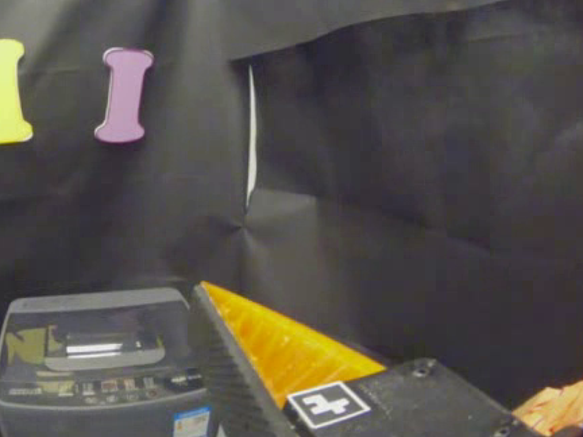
Which has the lower depth value, the spot at pixel (377, 225) or the spot at pixel (115, 232)? Answer: spot at pixel (377, 225)
How far is the spot at pixel (261, 16) from me, looking through this camera, in inches? Answer: 36.7
Camera-to-spot at pixel (54, 57) range, in inches? Answer: 36.1
Which sits further from the lens, the spot at pixel (254, 256) or the spot at pixel (11, 41)? Answer: spot at pixel (254, 256)
From the viewpoint of this shot, is the spot at pixel (124, 328) under 50in away? Answer: yes
How much is the distance from the spot at pixel (54, 57) to the spot at pixel (115, 232), in inches? Answer: 23.9
